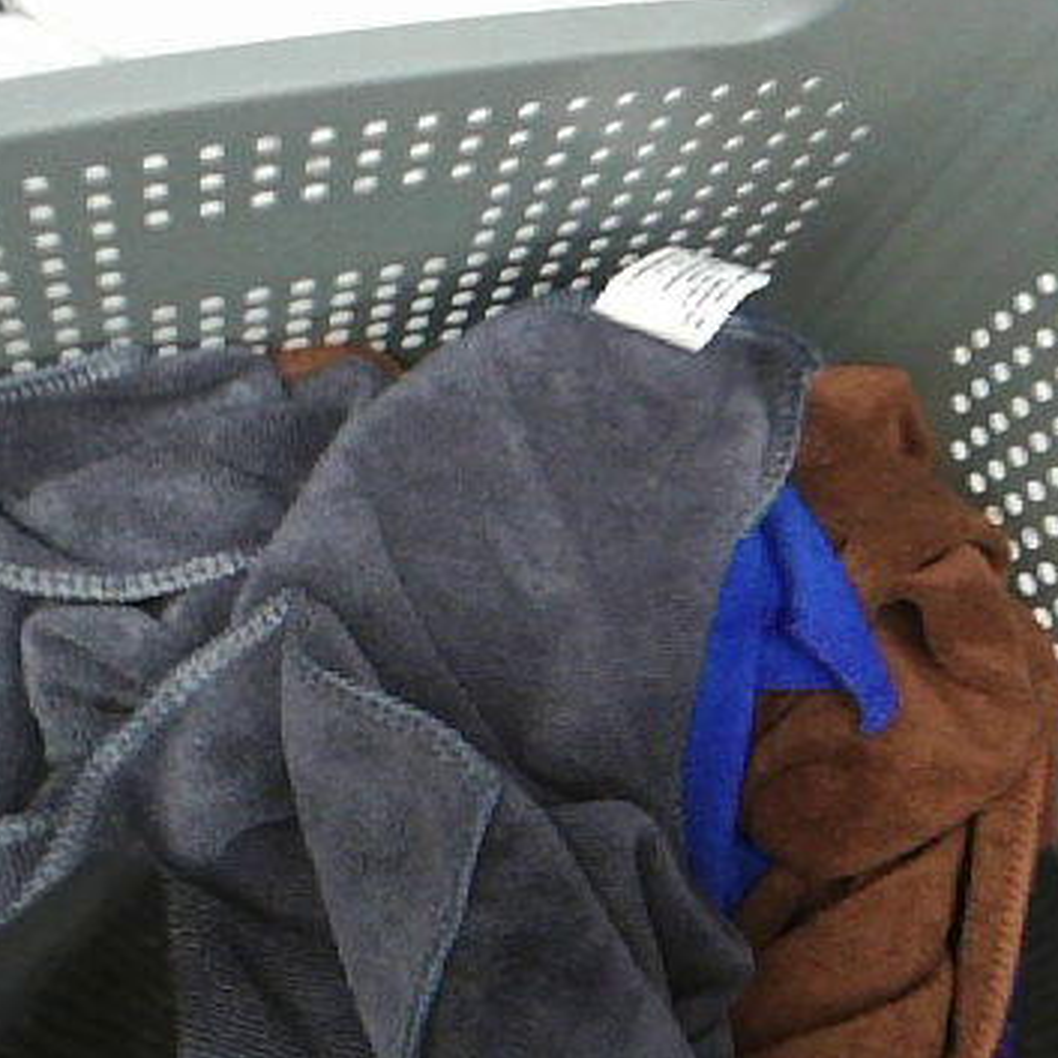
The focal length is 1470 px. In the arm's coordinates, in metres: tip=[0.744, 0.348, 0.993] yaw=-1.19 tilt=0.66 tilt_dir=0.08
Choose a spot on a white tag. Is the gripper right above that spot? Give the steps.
White tag: pixel (675, 292)
Spot straight below the gripper: (375, 962)
Offset right in the picture ≈ 0.060 m
Offset up in the picture ≈ 0.145 m
Picture right, in the arm's axes = (cos(yaw), sin(yaw)) = (cos(-1.19), sin(-1.19)) = (0.372, -0.928)
Picture up, in the arm's axes = (-sin(yaw), cos(yaw)) = (0.928, 0.372)
Move = offset right × picture right + offset up × picture up = 0.060 × (0.372, -0.928) + 0.145 × (0.928, 0.372) = (0.157, -0.002) m
Target = tip + move = (0.744, 0.348) + (0.157, -0.002) = (0.901, 0.346) m
Length of the move = √(0.157² + (-0.002)²) = 0.157 m
Lined up (within 0.02 m)? 0.157 ≥ 0.02, so no
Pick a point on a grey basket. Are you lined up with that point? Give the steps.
Grey basket: pixel (1002, 142)
Spot straight below the gripper: (375, 962)
Offset right in the picture ≈ 0.132 m
Offset up in the picture ≈ 0.182 m
Picture right, in the arm's axes = (cos(yaw), sin(yaw)) = (cos(-1.19), sin(-1.19)) = (0.372, -0.928)
Picture up, in the arm's axes = (-sin(yaw), cos(yaw)) = (0.928, 0.372)
Move = offset right × picture right + offset up × picture up = 0.132 × (0.372, -0.928) + 0.182 × (0.928, 0.372) = (0.218, -0.055) m
Target = tip + move = (0.744, 0.348) + (0.218, -0.055) = (0.962, 0.293) m
Length of the move = √(0.218² + (-0.055)²) = 0.225 m
Lined up (within 0.02 m)? 0.225 ≥ 0.02, so no
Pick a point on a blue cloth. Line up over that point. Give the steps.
Blue cloth: pixel (789, 621)
Spot straight below the gripper: (375, 962)
Offset right in the picture ≈ 0.094 m
Offset up in the picture ≈ 0.076 m
Picture right, in the arm's axes = (cos(yaw), sin(yaw)) = (cos(-1.19), sin(-1.19)) = (0.372, -0.928)
Picture up, in the arm's axes = (-sin(yaw), cos(yaw)) = (0.928, 0.372)
Move = offset right × picture right + offset up × picture up = 0.094 × (0.372, -0.928) + 0.076 × (0.928, 0.372) = (0.105, -0.059) m
Target = tip + move = (0.744, 0.348) + (0.105, -0.059) = (0.849, 0.289) m
Length of the move = √(0.105² + (-0.059)²) = 0.120 m
Lined up before moving (within 0.02 m)? 0.120 ≥ 0.02, so no
